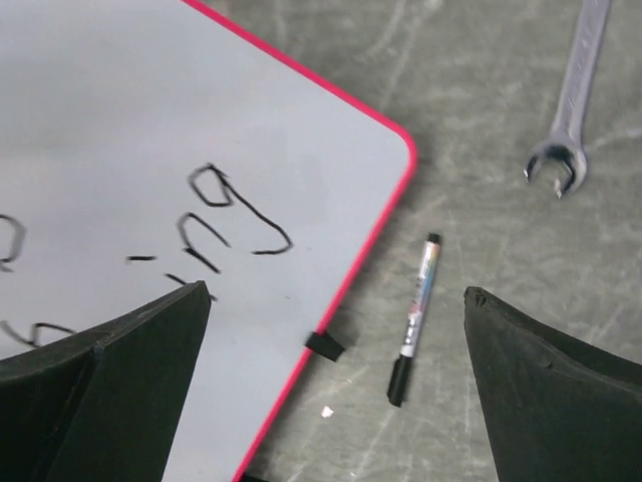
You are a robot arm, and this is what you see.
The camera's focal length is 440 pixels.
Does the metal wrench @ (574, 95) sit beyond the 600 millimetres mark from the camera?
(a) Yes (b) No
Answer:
b
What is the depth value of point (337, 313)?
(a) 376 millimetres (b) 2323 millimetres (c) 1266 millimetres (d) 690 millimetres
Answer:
a
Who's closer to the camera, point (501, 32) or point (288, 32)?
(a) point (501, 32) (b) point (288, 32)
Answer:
a
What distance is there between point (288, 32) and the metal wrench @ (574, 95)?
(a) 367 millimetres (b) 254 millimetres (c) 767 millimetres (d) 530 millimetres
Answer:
b
